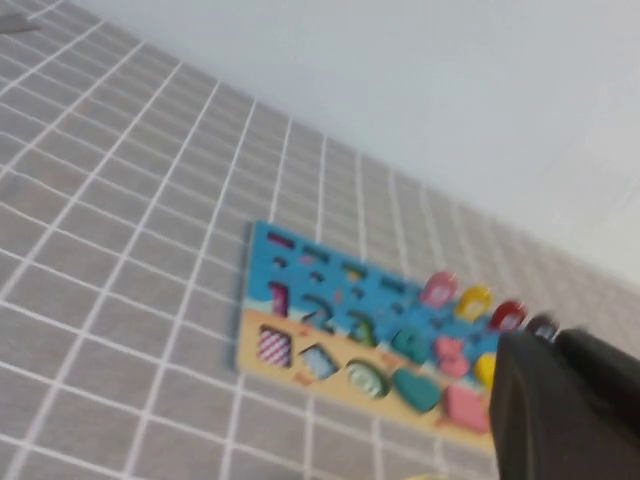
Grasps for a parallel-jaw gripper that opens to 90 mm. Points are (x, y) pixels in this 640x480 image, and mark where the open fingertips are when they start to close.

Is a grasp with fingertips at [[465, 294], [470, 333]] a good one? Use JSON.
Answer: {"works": true}

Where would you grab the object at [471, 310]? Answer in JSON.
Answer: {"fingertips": [[456, 289], [483, 337]]}

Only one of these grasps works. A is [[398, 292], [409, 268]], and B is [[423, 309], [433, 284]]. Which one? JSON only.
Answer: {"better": "B", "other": "misses"}

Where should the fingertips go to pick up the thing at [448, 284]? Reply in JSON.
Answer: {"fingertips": [[414, 287], [450, 311]]}

